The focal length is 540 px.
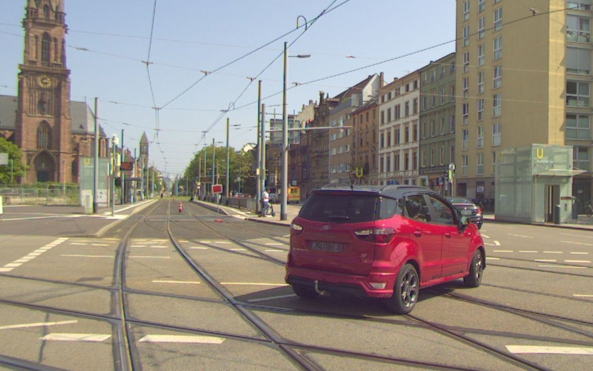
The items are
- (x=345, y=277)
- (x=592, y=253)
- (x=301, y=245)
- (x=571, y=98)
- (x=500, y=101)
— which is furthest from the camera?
(x=500, y=101)

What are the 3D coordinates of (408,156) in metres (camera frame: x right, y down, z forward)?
(14.95, -3.69, 71.40)

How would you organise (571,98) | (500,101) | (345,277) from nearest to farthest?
(345,277)
(571,98)
(500,101)

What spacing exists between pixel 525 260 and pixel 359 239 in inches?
281

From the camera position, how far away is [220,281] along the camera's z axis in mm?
9135

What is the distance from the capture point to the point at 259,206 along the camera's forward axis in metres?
35.2

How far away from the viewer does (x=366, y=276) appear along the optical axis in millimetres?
6201

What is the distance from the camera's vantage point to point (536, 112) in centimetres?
4547

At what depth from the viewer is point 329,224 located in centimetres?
642

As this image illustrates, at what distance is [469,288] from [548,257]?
17.4ft

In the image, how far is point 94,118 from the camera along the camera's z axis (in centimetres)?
3629

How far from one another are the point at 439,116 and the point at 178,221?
44698mm

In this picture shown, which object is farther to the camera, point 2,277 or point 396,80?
point 396,80

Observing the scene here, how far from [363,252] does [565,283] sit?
4627 mm

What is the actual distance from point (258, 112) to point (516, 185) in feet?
59.6

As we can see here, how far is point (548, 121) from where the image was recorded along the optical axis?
44.4 metres

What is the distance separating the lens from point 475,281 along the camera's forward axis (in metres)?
9.04

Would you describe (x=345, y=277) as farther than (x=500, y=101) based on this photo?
No

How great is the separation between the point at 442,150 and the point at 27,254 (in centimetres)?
5466

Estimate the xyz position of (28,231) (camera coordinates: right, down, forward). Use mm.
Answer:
(-8938, 1491, 18826)

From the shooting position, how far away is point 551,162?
1169 inches

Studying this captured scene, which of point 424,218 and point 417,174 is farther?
point 417,174

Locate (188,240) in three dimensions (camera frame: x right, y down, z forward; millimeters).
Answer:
(-3177, 1571, 16423)
